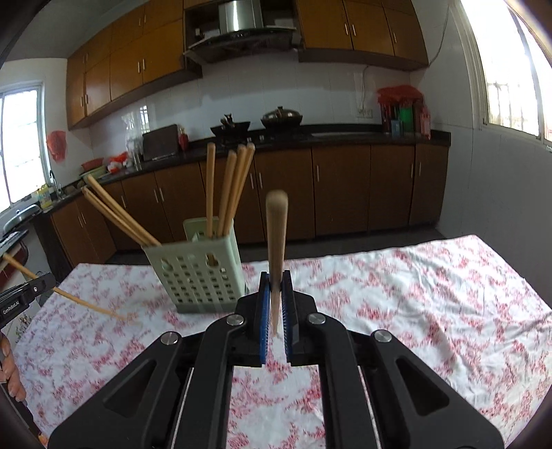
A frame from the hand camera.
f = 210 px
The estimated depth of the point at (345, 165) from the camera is 1.31 meters.
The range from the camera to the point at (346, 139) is 1.24 meters.
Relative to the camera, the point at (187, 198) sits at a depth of 1.43 meters.
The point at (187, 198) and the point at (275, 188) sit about 0.63 meters from each other.
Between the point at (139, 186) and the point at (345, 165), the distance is 1.51 meters.
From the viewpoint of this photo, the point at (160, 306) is 0.33 meters away.
